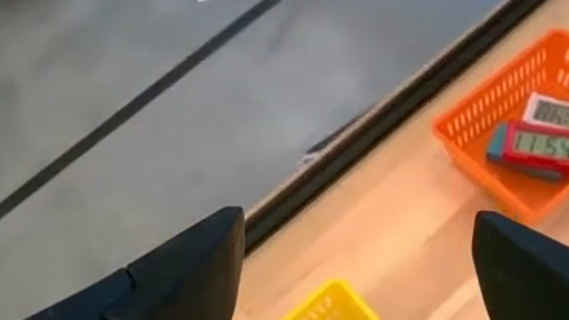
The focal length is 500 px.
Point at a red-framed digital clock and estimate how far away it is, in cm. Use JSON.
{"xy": [543, 151], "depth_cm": 40.4}
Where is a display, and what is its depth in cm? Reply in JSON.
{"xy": [546, 110], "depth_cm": 43.8}
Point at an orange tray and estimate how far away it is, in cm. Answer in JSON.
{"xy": [563, 68], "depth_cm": 44.8}
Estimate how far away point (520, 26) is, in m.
0.517
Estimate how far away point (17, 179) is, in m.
1.806
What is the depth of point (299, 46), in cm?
181.4
